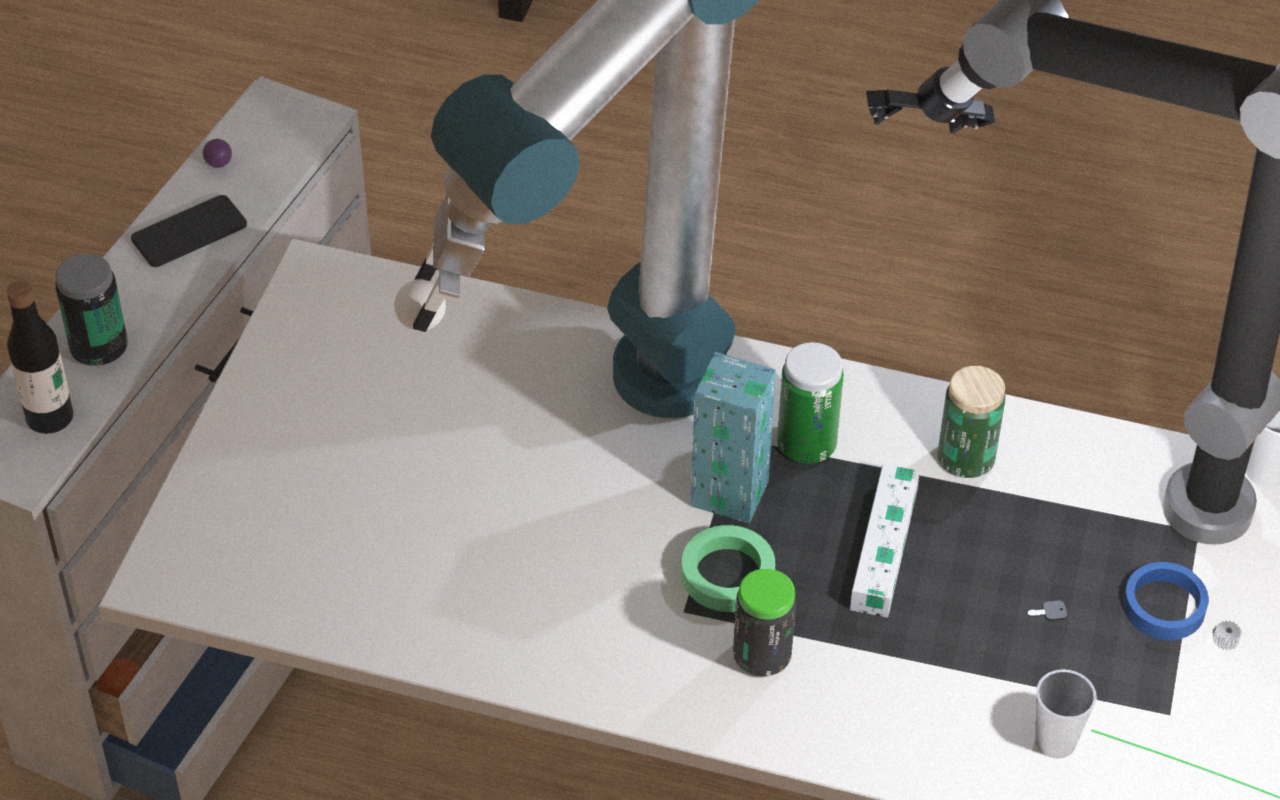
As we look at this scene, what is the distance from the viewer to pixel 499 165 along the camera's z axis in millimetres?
2728

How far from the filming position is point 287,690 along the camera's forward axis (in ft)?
12.847

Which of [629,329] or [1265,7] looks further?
[1265,7]

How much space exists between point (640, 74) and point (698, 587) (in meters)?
1.860

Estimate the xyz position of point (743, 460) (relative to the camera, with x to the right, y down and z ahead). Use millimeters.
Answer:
(120, 70, 3123)

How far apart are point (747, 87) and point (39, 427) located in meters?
1.794

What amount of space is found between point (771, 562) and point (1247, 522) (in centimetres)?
56.8

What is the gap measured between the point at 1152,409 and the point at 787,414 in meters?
1.248

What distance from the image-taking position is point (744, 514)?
125.82 inches

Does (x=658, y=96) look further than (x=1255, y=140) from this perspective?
Yes

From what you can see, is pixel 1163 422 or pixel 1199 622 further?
pixel 1163 422

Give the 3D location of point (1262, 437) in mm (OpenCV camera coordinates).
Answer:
(736, 44, 3182)

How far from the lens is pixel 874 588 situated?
121.91 inches

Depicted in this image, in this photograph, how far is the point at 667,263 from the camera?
3153 mm

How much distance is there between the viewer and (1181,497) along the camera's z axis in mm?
3193

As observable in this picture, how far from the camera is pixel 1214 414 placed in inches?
119.78

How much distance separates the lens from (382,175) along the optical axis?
4619 millimetres

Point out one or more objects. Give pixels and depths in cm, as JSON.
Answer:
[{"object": "jar", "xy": [810, 403], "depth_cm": 317.7}, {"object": "cup", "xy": [1062, 711], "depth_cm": 300.0}]
